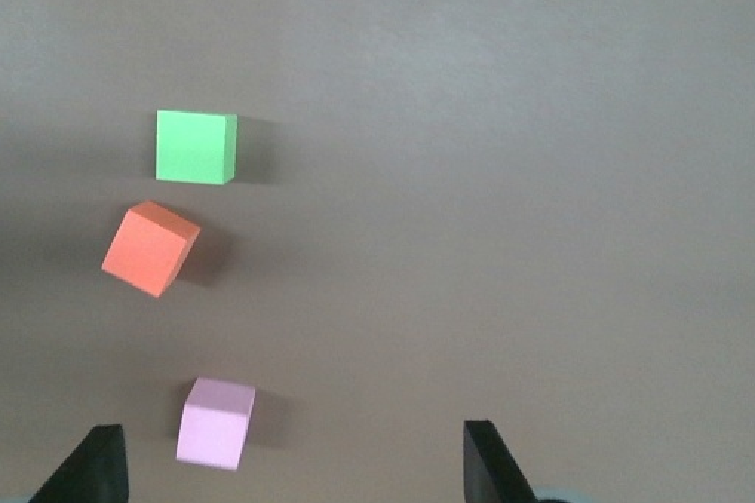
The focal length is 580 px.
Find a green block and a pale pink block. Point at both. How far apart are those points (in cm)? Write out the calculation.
Green block: at (193, 141), depth ≈ 49.3 cm
Pale pink block: at (217, 413), depth ≈ 55.2 cm
Gap in the image plane ≈ 25.3 cm
Depth gap = 55.2 − 49.3 = 5.9 cm
Straight-line distance = √(gap in the image plane² + depth gap²) = √(25.3² + 5.9²) = 26.0 cm
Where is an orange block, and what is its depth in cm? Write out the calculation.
Location: (155, 241)
Edge pixels: (132, 283), (169, 210)
Span in pixels = √((169 − 132)² + (283 − 210)²) = 82 px
Actual span ≈ 7.7 cm
Depth = focal length × actual span / span in pixels = 580 × 7.7 / 82 = 54.5 cm
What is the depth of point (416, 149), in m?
0.551
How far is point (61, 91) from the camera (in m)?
0.545
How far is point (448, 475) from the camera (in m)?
0.629
